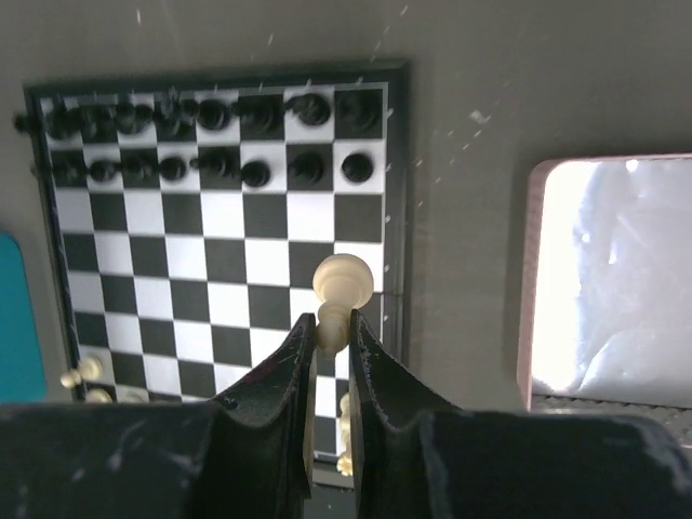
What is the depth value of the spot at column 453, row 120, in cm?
29.0 cm.
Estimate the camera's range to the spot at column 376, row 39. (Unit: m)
0.291 m.
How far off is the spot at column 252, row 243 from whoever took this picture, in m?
0.324 m.
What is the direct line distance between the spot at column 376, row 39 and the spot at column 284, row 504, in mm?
297 mm.
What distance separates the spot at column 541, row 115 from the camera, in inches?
10.9 in.
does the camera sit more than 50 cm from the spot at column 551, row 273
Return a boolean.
False
